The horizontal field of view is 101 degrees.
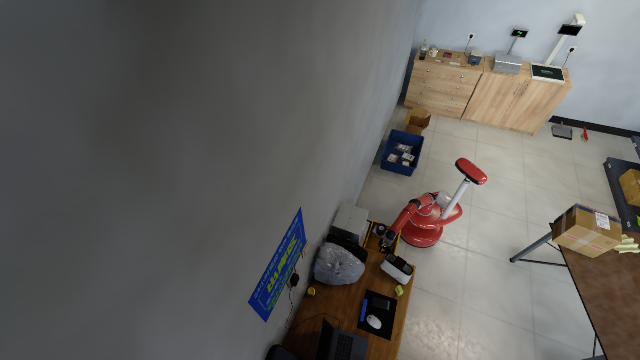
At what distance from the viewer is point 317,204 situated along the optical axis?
1551 mm

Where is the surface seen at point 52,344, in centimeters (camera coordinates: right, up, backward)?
(-38.1, -23.4, -38.2)

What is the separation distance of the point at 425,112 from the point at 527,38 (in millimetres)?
1485

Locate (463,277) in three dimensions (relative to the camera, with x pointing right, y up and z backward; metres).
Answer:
(1.432, -0.973, -2.672)

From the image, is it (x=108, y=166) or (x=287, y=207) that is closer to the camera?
(x=108, y=166)

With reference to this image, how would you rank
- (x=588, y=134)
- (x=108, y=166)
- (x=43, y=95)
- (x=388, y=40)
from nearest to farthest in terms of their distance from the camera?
1. (x=43, y=95)
2. (x=108, y=166)
3. (x=388, y=40)
4. (x=588, y=134)

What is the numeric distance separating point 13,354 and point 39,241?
0.15 m

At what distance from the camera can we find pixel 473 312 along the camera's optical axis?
2.47 m

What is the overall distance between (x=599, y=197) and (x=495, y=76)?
1.91 metres

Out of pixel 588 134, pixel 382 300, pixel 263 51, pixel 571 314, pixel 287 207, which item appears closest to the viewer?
pixel 263 51

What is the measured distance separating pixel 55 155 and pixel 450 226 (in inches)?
129.80

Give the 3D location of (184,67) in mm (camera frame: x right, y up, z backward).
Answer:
(-229, 190, -452)

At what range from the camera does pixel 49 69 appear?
293 millimetres

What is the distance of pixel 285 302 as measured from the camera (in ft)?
4.99

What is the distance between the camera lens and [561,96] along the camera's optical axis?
11.069ft

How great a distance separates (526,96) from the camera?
3.53m

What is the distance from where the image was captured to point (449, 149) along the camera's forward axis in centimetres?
379.1

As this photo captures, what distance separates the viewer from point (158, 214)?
49.1 centimetres

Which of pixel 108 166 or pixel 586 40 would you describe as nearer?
pixel 108 166

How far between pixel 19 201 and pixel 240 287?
2.293 ft

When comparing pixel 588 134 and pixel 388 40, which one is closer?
pixel 388 40

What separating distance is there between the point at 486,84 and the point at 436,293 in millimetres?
2830

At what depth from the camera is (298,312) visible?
1.81 meters
